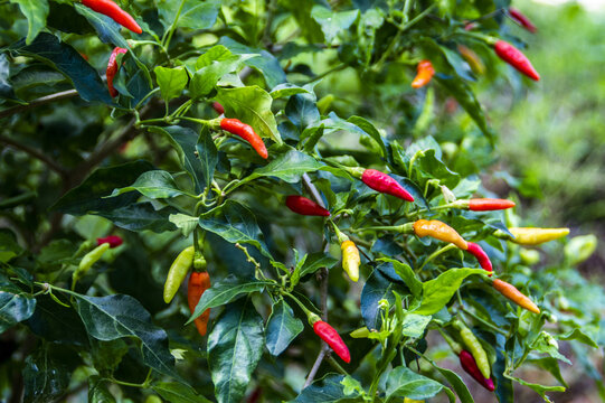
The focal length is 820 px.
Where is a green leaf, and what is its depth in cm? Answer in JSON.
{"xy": [126, 325], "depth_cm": 53.2}
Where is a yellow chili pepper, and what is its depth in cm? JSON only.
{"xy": [537, 235], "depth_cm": 56.8}
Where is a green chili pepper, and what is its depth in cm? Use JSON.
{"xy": [178, 272], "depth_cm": 53.1}
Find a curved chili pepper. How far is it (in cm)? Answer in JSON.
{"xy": [196, 296], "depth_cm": 53.5}
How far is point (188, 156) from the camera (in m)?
0.53
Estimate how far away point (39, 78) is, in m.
0.58
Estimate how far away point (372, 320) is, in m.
0.51
